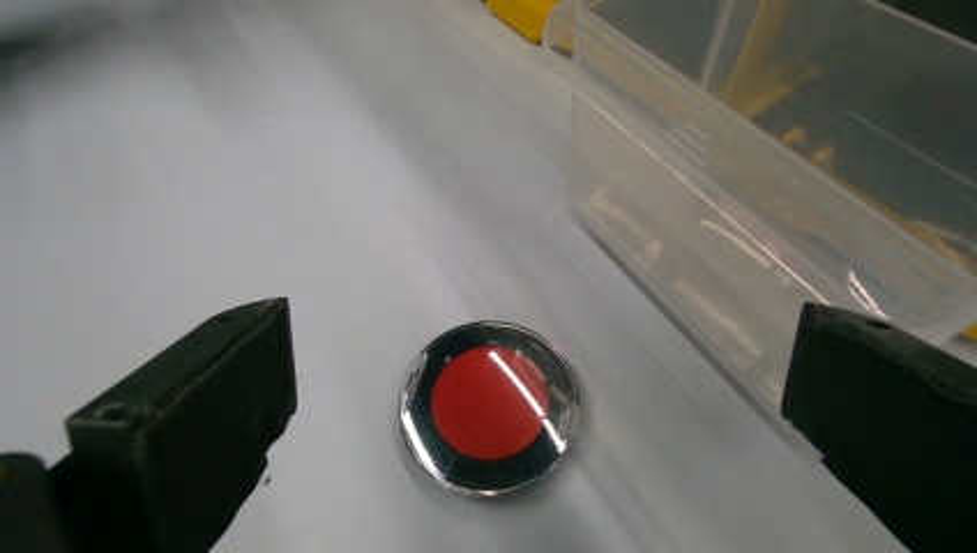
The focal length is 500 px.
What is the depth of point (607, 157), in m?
0.168
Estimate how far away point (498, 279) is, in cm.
20.8
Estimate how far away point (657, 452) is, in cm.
16.5
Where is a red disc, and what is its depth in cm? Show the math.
Position in the image: (491, 408)
Edge pixels: (432, 403), (547, 403)
Size in the image = 547 - 432 = 115 px
Physical size ≈ 4.0 cm
Depth = focal length × physical size / size in the image = 500 × 4.0 / 115 = 17.4 cm
